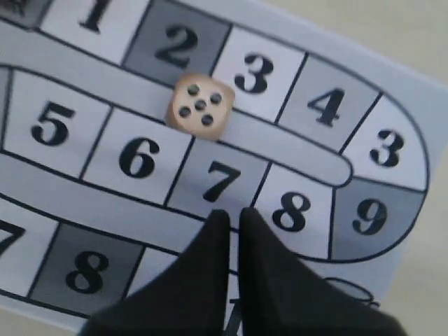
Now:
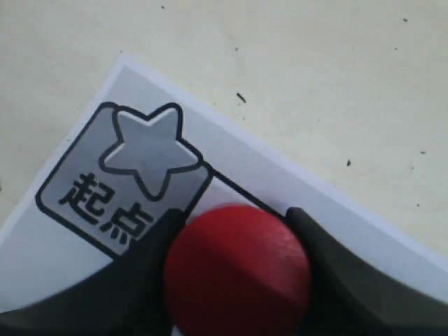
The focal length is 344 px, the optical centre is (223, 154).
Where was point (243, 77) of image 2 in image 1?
out of view
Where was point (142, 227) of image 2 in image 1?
out of view
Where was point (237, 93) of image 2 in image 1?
out of view
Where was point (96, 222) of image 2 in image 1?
out of view
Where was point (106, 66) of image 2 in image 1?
out of view
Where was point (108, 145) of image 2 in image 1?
out of view
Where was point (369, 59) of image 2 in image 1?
out of view
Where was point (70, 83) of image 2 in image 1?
out of view
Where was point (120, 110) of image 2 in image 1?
out of view
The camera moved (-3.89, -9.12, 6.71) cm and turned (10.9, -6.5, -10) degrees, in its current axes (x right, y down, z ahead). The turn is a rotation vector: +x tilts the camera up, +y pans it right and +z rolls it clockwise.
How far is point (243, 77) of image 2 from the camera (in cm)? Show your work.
In image 1: out of view, so can't triangulate
Depth ≈ 14.1 cm
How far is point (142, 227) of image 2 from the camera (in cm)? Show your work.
In image 1: out of view, so can't triangulate
Depth ≈ 13.4 cm
